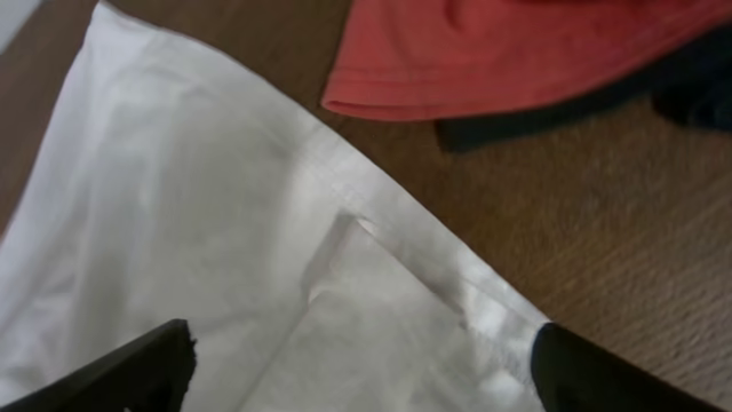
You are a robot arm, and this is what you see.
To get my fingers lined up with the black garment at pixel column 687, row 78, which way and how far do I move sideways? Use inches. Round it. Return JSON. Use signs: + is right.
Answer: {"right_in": 4}
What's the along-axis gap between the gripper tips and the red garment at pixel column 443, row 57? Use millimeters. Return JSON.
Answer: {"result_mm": 84}
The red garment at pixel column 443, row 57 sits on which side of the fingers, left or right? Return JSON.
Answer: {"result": "right"}
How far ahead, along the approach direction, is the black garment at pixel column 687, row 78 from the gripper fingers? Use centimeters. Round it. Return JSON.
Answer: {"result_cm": 5}
